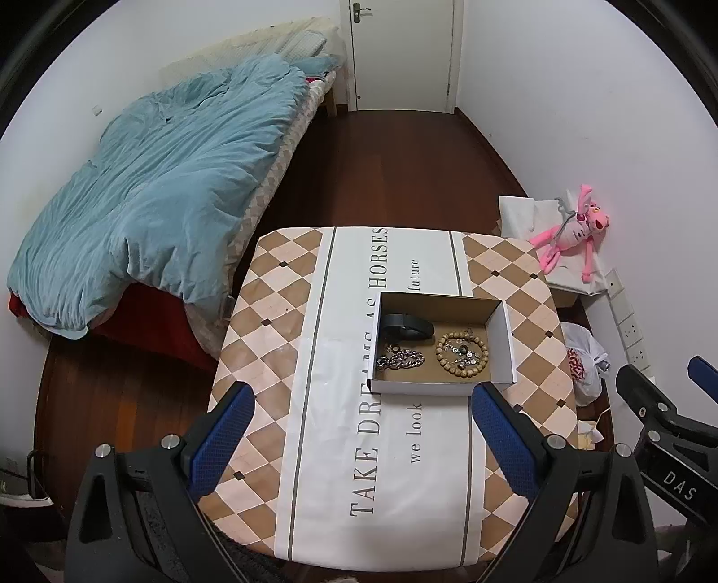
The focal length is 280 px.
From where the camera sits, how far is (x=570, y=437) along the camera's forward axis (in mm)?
295

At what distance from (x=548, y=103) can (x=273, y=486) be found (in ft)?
5.056

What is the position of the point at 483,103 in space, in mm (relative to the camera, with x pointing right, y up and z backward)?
(848, 1403, -1393)

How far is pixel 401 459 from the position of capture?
0.314 meters

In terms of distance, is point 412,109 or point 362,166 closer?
point 362,166

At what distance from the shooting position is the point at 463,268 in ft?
1.532

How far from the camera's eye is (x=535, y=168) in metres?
1.023

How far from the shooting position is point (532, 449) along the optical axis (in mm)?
65

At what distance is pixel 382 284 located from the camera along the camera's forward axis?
455 millimetres

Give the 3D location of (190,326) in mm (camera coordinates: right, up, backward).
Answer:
(-360, -45, -501)

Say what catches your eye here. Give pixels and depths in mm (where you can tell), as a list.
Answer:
- black band (406, 325)
- shut door (400, 54)
- blue duvet (157, 193): 389 mm
- wooden bead bracelet (462, 354)
- open white cardboard box (503, 341): 333 mm
- silver chain (400, 360)

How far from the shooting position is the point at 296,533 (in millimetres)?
261

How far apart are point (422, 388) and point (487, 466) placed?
5.97 inches

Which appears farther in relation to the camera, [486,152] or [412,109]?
[412,109]

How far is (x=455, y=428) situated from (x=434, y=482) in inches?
3.10

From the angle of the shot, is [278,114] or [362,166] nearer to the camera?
[278,114]

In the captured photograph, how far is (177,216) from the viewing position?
1.280 ft

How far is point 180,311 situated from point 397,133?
1.839 m
